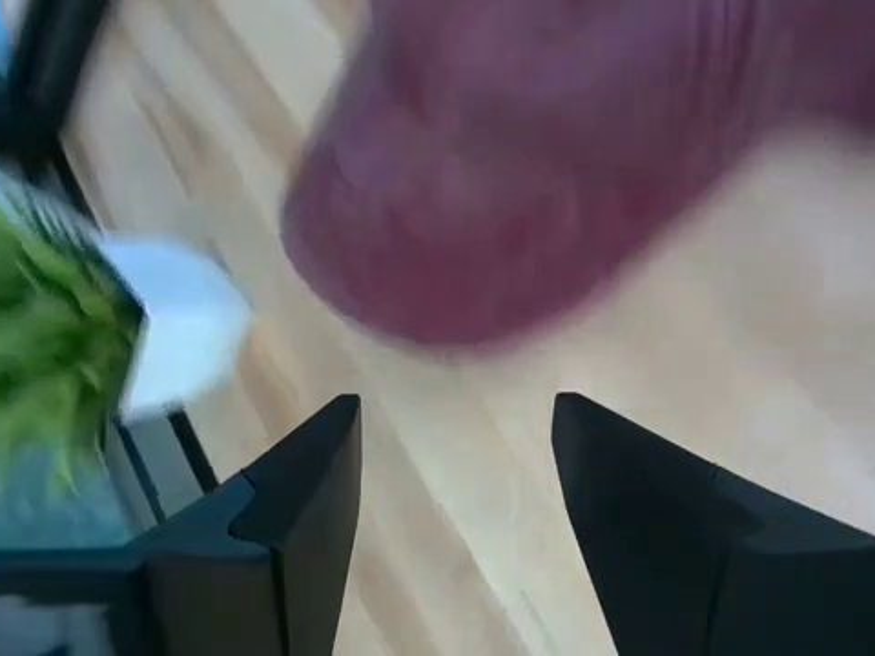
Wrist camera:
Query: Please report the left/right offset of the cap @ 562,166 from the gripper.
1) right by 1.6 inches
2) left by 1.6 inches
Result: 1
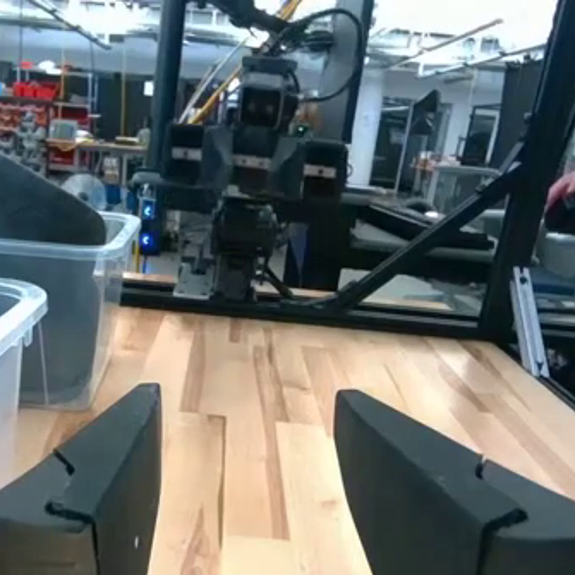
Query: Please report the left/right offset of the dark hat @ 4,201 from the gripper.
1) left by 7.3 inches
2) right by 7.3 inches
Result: 1
